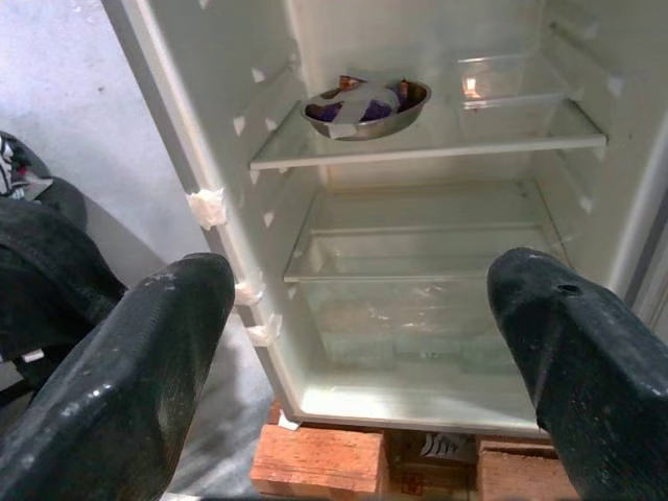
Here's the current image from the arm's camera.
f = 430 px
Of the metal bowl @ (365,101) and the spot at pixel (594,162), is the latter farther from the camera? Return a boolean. False
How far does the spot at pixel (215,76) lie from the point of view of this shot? 445 millimeters
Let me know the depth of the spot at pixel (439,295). 610 millimeters
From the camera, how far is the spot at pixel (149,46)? 361 millimeters
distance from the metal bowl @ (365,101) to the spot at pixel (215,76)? 186 millimeters
